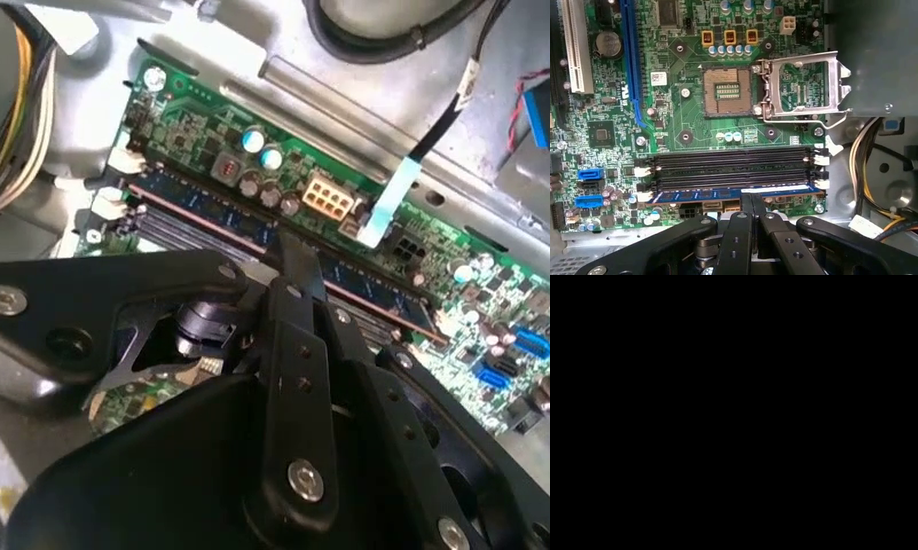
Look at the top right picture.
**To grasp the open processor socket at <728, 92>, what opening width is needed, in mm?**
39

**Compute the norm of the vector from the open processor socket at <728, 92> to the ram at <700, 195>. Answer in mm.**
90

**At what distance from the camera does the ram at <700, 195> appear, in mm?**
186

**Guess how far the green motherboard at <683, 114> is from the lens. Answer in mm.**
196

